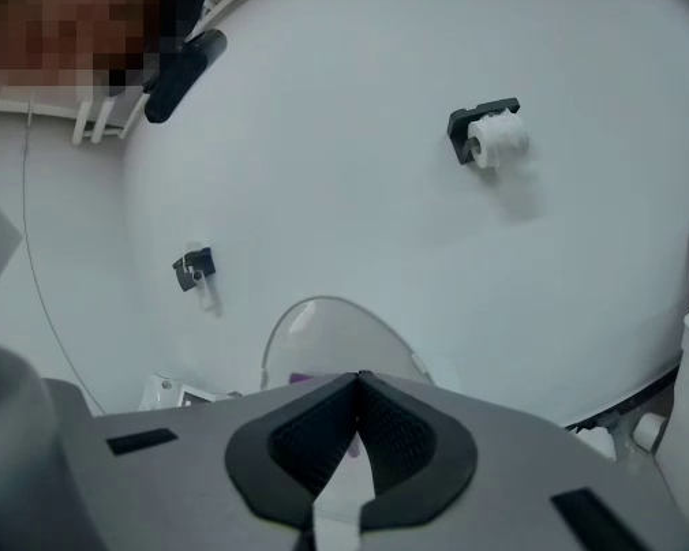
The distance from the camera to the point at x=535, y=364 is 428mm.
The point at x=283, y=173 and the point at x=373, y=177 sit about 295mm from each other.
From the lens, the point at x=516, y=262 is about 417mm away.
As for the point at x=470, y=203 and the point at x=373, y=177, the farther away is the point at x=373, y=177.
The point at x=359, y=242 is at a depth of 557mm.
